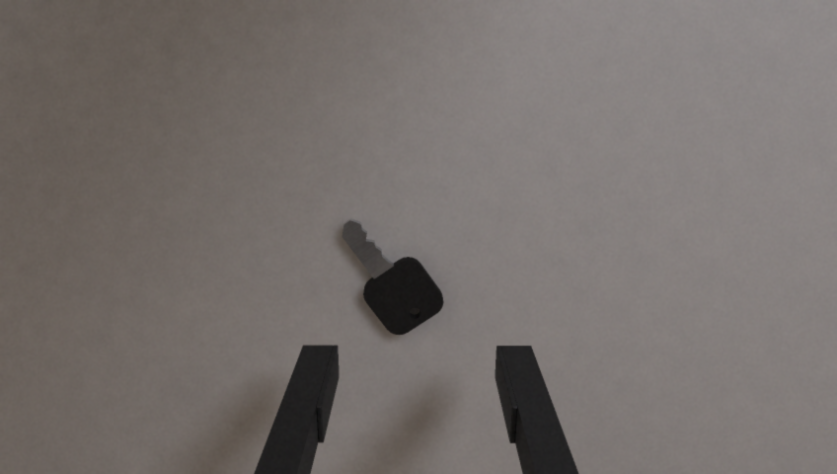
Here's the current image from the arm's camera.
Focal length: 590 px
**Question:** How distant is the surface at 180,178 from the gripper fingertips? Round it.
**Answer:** About 0.09m from the surface at 180,178.

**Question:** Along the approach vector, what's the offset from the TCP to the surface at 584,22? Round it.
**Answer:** 0.03m or so.

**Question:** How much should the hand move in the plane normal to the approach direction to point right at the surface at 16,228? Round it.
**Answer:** Jog 0.13m left and 0.03m up.

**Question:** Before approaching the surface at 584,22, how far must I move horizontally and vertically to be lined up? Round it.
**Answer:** 0.05m right and 0.10m up, then it's aligned.

